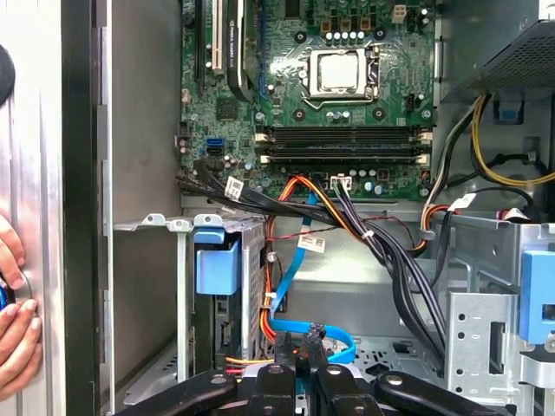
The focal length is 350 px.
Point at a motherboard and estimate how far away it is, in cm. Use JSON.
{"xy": [313, 88], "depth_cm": 32.5}
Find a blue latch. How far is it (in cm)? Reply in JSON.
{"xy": [538, 263], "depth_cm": 16.8}
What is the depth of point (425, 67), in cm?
31.6
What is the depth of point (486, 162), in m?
0.32
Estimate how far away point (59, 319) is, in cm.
39.4
